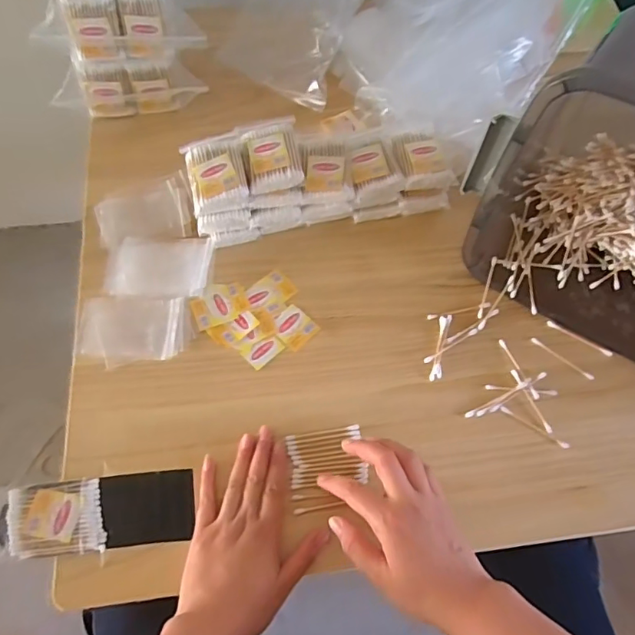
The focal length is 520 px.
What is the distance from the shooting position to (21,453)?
0.956 m

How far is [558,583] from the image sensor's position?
18.02 inches

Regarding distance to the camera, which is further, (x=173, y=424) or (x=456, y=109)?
(x=456, y=109)

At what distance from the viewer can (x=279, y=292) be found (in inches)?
22.19

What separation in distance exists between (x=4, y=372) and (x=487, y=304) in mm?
919

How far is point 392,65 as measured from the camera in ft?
2.120

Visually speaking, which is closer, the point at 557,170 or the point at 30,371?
the point at 557,170

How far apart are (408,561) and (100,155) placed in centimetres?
59.1

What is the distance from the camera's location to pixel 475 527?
0.468 metres

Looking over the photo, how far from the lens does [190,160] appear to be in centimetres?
54.6

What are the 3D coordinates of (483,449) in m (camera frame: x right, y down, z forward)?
(0.160, 0.127, 0.494)

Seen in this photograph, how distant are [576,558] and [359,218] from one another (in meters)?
0.416

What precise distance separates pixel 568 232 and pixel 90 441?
21.04 inches

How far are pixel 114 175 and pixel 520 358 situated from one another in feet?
1.783

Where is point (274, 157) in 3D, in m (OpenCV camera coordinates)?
(-0.044, -0.165, 0.538)

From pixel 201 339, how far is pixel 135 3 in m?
0.372

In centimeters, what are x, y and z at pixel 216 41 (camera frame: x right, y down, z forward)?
(-13.5, -36.9, 70.4)

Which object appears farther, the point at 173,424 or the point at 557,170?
the point at 557,170

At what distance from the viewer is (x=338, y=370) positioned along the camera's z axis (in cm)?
53.0

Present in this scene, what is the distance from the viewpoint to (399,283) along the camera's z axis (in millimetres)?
567

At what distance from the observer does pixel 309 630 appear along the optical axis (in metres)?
0.836

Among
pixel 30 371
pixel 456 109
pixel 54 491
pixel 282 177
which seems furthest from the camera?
pixel 30 371

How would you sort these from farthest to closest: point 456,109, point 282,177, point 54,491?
point 456,109, point 282,177, point 54,491
